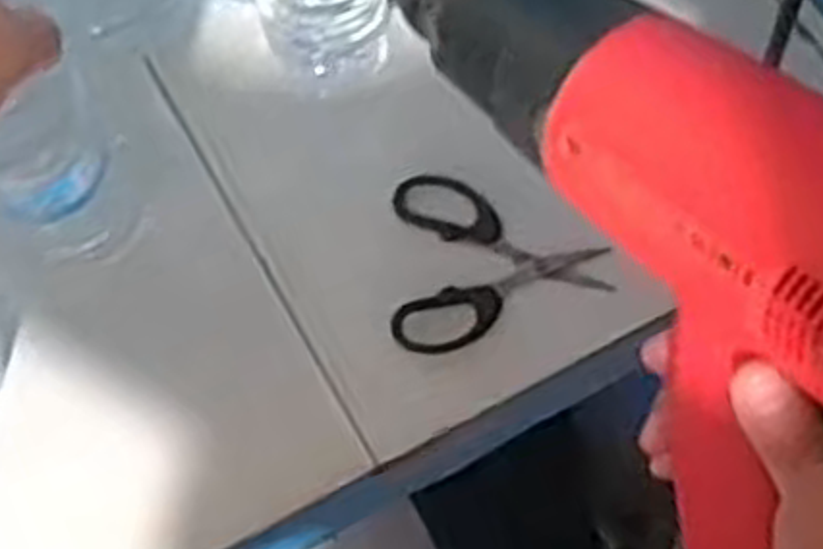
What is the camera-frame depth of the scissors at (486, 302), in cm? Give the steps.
Edge pixels: (393, 190), (612, 291)
Physical size parallel to the image plane ≈ 11.3 cm
Size in the image = √((612 - 393)² + (291 - 190)²) = 241 px
Focal length ≈ 1350 px
Depth = focal length × physical size / size in the image = 1350 × 11.3 / 241 = 63.3 cm
